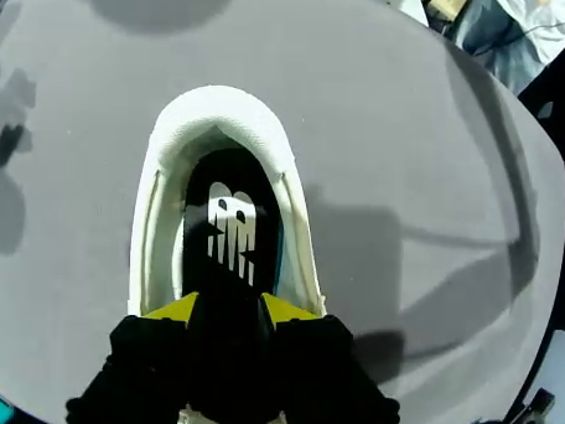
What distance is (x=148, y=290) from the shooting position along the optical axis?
10.0 cm

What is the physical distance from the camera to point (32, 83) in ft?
0.48

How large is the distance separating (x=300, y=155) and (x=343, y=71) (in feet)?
0.32

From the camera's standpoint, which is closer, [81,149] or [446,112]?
[81,149]

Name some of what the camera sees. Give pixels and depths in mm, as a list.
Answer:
- black insole (233, 228): 137 mm

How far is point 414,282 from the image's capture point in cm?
22.5

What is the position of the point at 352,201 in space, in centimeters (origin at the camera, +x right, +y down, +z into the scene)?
(5.8, -0.8, 21.2)

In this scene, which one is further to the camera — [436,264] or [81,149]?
[436,264]

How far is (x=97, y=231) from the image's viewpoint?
165 millimetres

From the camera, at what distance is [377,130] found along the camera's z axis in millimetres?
220

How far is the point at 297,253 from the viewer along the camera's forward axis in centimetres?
11.3

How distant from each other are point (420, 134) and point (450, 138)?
0.168ft

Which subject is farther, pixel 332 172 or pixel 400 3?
pixel 400 3

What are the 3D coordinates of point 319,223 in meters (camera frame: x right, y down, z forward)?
(0.029, 0.009, 0.204)

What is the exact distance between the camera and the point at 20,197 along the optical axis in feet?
0.48

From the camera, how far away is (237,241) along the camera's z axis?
0.453 ft

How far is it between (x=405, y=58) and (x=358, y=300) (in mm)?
257

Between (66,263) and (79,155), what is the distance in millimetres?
91
